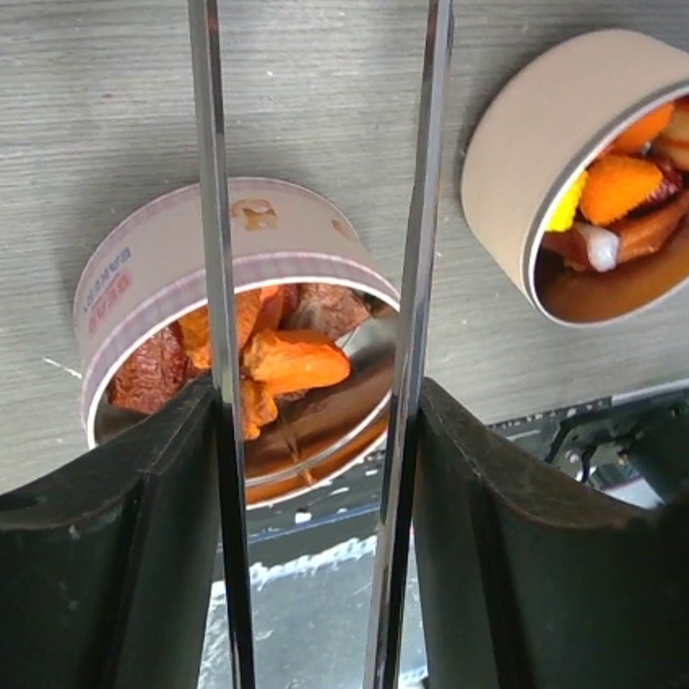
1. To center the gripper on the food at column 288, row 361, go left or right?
left
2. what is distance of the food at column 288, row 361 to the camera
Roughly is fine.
26cm
